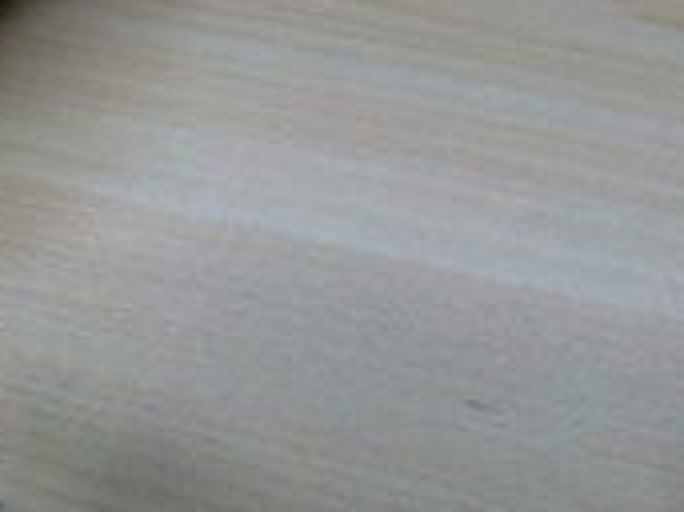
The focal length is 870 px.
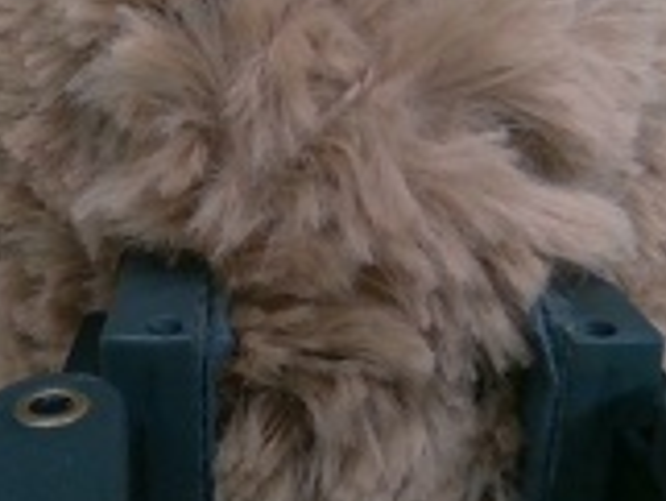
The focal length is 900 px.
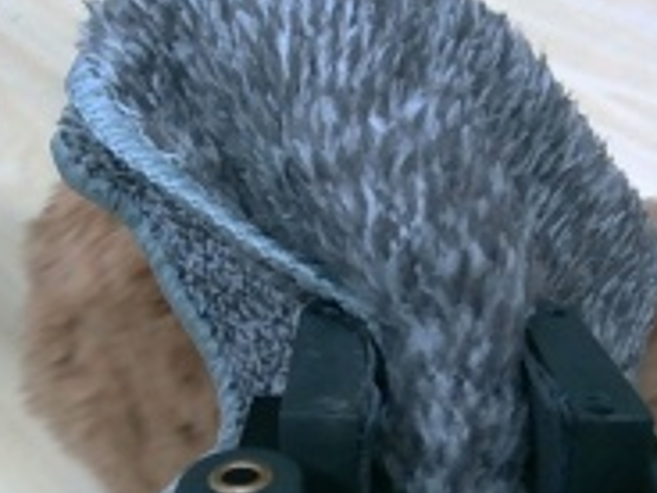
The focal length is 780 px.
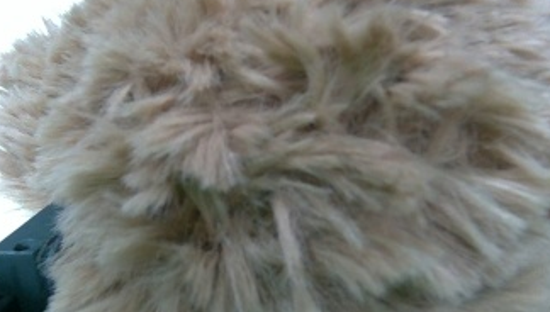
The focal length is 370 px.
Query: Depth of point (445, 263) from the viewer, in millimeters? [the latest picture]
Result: Around 50 millimetres.
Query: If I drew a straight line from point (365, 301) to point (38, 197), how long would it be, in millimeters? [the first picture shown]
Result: That's roughly 55 millimetres.
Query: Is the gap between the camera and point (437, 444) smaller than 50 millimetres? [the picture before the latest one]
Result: no
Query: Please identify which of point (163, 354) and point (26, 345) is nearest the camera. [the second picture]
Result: The nearer one is point (163, 354).
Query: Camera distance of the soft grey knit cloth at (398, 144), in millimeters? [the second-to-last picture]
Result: I'd estimate 108 millimetres.
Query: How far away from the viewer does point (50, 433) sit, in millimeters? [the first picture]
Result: Roughly 113 millimetres.
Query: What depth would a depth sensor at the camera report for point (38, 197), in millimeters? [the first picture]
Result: It's 134 millimetres away.
